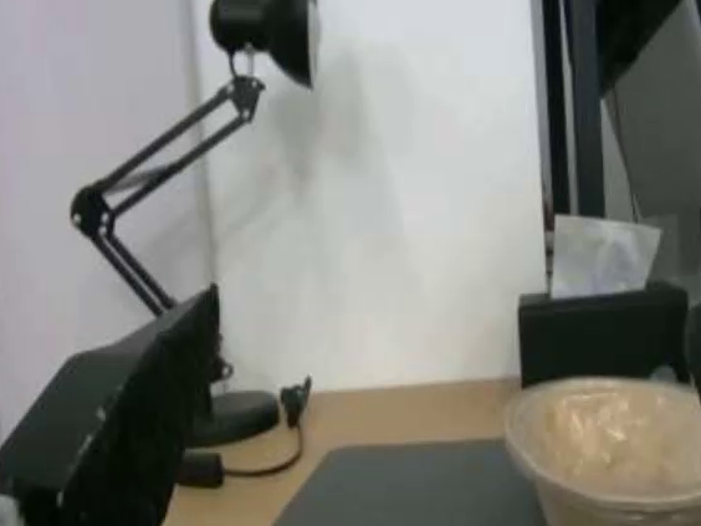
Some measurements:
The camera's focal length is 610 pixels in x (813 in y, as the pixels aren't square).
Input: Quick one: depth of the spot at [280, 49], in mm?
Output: 794 mm
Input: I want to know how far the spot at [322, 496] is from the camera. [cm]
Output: 55.1 cm
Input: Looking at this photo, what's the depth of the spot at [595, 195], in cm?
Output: 98.9 cm
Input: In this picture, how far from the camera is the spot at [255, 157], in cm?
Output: 99.8 cm
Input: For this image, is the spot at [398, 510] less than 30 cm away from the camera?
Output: No
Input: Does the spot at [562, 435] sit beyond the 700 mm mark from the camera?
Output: No
